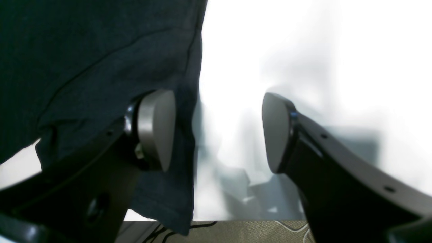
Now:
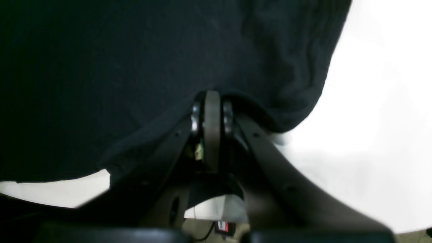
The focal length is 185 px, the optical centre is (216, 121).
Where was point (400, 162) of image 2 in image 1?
[363, 123]
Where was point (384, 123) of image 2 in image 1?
[333, 70]
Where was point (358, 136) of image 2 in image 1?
[300, 96]
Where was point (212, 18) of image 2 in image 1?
out of view
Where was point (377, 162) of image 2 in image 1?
[331, 127]
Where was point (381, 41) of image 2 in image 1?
out of view
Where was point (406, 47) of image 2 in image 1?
out of view
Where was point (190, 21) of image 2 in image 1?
out of view
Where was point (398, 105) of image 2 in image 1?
[350, 37]
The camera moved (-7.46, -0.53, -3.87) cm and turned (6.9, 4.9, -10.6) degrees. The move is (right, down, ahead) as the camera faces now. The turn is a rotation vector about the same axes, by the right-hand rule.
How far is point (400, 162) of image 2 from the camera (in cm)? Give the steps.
In image 1: (363, 123)
Lens distortion: small
With the camera's turn undone = (363, 123) rotated by (-6.9, -4.9, 10.6) degrees = (336, 169)
Disparity in x = 336 - 400 = -64 px
Pixels from centre = 336 - 216 = 120 px
Depth = (focal length · move right - pixels from centre · move ahead) / disparity = (185 · (-7.46) - 120 · (-3.87)) / (-64) = (-1380.1 - (-464.4)) / (-64) = -915.7 / (-64) = 14.3 cm
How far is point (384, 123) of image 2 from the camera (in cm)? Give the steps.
In image 1: (333, 70)
Lens distortion: small
With the camera's turn undone = (333, 70) rotated by (-6.9, -4.9, 10.6) degrees = (315, 114)
Disparity in x = 315 - 384 = -69 px
Pixels from centre = 315 - 216 = 99 px
Depth = (focal length · move right - pixels from centre · move ahead) / disparity = (185 · (-7.46) - 99 · (-3.87)) / (-69) = (-1380.1 - (-383.13)) / (-69) = -996.97 / (-69) = 14.4 cm
